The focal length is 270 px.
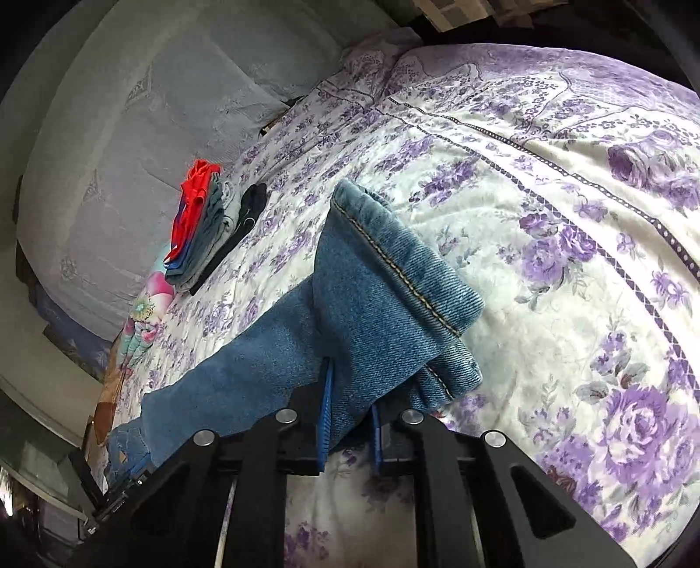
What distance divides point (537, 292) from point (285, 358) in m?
0.128

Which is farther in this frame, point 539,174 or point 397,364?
point 539,174

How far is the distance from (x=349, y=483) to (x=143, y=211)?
3.641 feet

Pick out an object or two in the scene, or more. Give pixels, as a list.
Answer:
- hems [394,262]

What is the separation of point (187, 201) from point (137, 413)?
1.561 feet

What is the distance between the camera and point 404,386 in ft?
0.307

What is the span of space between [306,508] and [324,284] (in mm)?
111

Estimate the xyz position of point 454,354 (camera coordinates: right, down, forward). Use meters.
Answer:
(0.036, 0.020, 0.088)

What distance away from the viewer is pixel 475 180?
14.8 centimetres

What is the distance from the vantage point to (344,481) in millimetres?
100

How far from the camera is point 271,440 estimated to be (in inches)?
2.59

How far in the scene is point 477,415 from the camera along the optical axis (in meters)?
0.081

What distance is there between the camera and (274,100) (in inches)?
23.71

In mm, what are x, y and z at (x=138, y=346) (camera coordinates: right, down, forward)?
(-674, 154, 649)

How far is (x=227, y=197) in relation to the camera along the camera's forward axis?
50.5cm

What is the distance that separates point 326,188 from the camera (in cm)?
34.2

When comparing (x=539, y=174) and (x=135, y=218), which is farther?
(x=135, y=218)

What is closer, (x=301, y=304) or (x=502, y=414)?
(x=502, y=414)
